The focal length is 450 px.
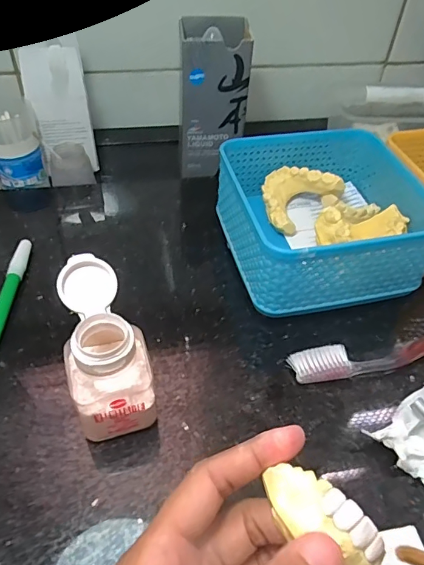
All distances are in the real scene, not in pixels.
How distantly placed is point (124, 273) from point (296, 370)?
0.474 feet

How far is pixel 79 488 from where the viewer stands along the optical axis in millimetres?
231

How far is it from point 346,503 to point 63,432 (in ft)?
0.510

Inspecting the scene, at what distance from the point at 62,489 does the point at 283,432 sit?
4.72 inches

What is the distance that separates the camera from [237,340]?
299 mm

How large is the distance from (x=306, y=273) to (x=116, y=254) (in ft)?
0.489

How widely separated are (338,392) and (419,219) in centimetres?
13.8

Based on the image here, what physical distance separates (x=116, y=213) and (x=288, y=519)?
0.286m

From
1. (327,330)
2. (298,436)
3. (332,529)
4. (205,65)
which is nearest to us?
(332,529)

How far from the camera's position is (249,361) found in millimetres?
289

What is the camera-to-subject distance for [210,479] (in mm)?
183

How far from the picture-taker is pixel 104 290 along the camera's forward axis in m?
0.232

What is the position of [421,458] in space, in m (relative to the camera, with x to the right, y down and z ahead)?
(0.109, 0.092, 0.236)

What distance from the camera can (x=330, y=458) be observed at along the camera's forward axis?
245 millimetres

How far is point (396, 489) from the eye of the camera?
0.777ft

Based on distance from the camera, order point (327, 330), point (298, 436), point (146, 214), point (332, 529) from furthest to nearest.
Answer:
point (146, 214)
point (327, 330)
point (298, 436)
point (332, 529)

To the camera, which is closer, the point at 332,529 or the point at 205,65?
the point at 332,529

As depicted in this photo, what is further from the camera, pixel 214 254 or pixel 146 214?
pixel 146 214

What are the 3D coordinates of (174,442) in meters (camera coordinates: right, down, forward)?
(-0.021, 0.088, 0.249)

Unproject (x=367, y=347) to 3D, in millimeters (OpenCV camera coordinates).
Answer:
(102, 43, 297)

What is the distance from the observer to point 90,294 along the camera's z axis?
9.04 inches

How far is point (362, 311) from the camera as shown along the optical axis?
0.316 meters

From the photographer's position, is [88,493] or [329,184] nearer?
[88,493]
